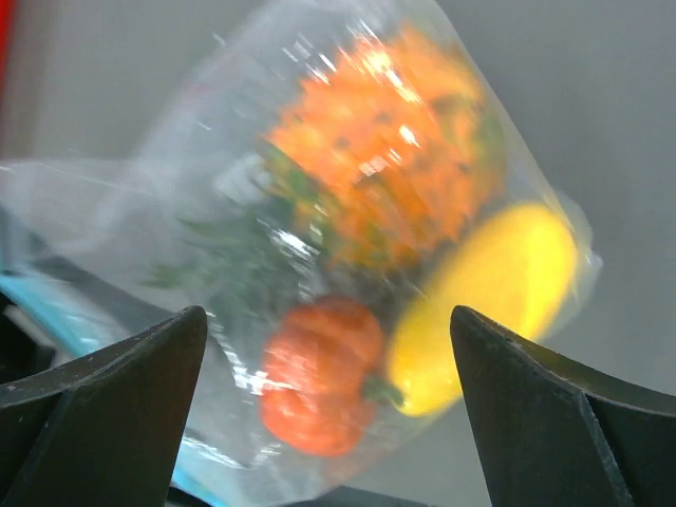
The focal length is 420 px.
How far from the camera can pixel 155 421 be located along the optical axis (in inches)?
4.17

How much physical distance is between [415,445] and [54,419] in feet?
0.73

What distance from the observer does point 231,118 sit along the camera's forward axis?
296mm

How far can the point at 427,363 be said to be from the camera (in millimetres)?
206

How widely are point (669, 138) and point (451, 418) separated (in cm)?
19.0

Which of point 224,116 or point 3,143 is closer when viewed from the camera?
point 224,116

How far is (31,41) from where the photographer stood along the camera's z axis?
1.187ft

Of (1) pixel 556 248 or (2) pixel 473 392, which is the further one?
(1) pixel 556 248

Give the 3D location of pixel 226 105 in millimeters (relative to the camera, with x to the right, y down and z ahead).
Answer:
(-80, -110, 297)

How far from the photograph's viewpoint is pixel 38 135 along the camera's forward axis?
0.36 metres

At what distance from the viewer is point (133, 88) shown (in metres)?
0.33

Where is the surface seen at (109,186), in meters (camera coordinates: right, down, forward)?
(-0.183, -0.057, 0.329)

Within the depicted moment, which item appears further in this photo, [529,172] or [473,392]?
[529,172]

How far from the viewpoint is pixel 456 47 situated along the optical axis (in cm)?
24.6

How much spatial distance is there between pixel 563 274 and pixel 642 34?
137 millimetres

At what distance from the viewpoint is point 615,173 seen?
0.22m

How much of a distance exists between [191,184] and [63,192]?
0.13 meters
